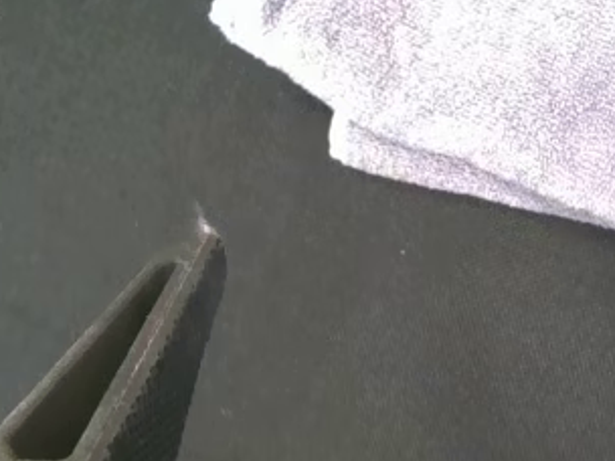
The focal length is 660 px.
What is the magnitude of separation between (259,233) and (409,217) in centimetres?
6.2

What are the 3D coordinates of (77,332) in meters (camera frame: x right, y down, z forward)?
(-0.098, 0.045, 0.302)

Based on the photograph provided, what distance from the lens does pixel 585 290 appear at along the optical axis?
0.799 feet

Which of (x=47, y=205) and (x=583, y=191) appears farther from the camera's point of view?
(x=47, y=205)

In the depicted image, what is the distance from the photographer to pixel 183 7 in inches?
11.26

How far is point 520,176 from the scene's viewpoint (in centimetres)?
20.9

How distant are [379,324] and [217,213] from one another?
8.1cm

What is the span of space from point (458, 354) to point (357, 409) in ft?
0.158

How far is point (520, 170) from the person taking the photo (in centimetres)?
20.7

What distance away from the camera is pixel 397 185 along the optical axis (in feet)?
0.865

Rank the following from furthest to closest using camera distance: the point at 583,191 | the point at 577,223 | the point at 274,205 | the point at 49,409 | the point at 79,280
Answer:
1. the point at 79,280
2. the point at 274,205
3. the point at 577,223
4. the point at 583,191
5. the point at 49,409

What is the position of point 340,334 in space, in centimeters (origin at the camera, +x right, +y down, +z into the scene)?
(1.4, 4.3, 27.0)

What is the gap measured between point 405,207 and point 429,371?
0.067m

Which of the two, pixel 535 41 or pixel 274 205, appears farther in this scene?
pixel 274 205

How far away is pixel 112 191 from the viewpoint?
0.296 meters

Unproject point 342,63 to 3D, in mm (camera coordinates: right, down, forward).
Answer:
(12, -53, 216)

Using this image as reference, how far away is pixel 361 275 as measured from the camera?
26.8cm

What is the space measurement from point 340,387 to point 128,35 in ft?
0.555

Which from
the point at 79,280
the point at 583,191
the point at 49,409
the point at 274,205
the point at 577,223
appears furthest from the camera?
the point at 79,280

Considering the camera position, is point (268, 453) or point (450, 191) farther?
point (268, 453)

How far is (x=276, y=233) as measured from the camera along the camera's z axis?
277 millimetres

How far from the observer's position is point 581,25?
0.201 metres
